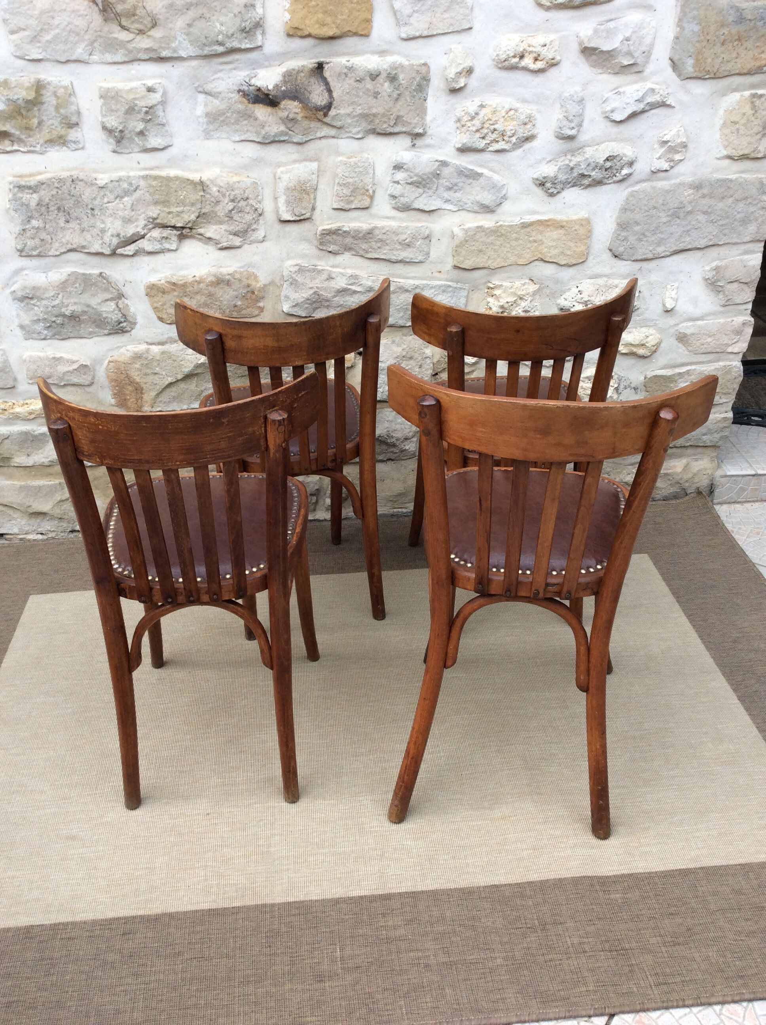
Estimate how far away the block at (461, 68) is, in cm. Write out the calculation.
Opposite edges: (459, 45), (450, 90)
Real size ≈ 10.7 cm
Apparent size = √((459 − 450)² + (90 − 45)²) = 46 px
Focal length ≈ 950 px
Distance from the camera = focal length × real size / apparent size = 950 × 10.7 / 46 = 221.0 cm
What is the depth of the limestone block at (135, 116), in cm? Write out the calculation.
Opposite edges: (100, 116), (165, 116)
Real size ≈ 16.3 cm
Apparent size = 165 − 100 = 65 px
Distance from the camera = focal length × real size / apparent size = 950 × 16.3 / 65 = 238.2 cm
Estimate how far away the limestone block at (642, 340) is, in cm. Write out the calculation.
Opposite edges: (620, 342), (661, 342)
Real size ≈ 11.6 cm
Apparent size = 661 − 620 = 41 px
Distance from the camera = focal length × real size / apparent size = 950 × 11.6 / 41 = 268.8 cm
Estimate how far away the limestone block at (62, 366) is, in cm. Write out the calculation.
Opposite edges: (24, 365), (93, 372)
Real size ≈ 18.8 cm
Apparent size = √((93 − 24)² + (372 − 365)²) = 69 px
Distance from the camera = focal length × real size / apparent size = 950 × 18.8 / 69 = 258.8 cm
